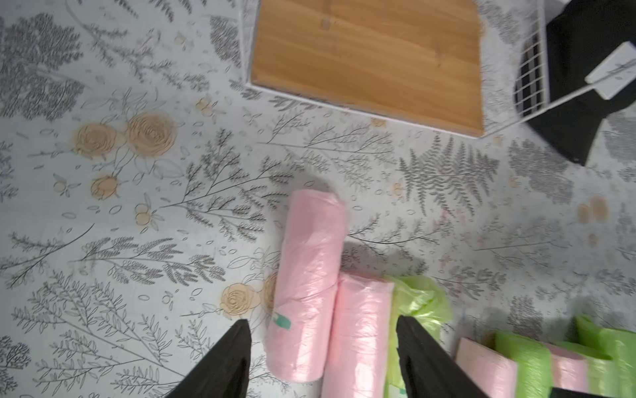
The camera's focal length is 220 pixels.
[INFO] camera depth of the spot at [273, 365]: 17.6 cm
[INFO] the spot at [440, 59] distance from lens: 28.4 cm
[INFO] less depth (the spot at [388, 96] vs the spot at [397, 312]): The spot at [397, 312]
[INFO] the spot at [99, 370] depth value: 17.6 cm
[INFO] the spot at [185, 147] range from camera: 21.1 cm
